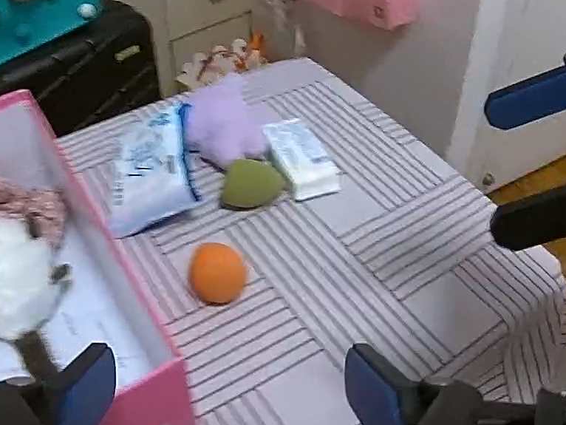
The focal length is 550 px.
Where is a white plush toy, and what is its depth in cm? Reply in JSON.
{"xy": [8, 279], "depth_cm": 33.9}
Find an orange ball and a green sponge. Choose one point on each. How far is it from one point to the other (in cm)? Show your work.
Orange ball: at (216, 272), depth ~ 37.4 cm
Green sponge: at (251, 185), depth ~ 43.6 cm
Gap in the image plane ~ 6.9 cm
Depth gap = 43.6 - 37.4 = 6.2 cm
Distance = sqrt(gap in the image plane**2 + depth gap**2) = sqrt(6.9**2 + 6.2**2) = 9.3 cm
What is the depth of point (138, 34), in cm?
99.7
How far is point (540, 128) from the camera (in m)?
1.227
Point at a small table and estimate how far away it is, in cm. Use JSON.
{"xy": [403, 242], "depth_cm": 41.8}
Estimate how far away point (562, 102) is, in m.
0.189
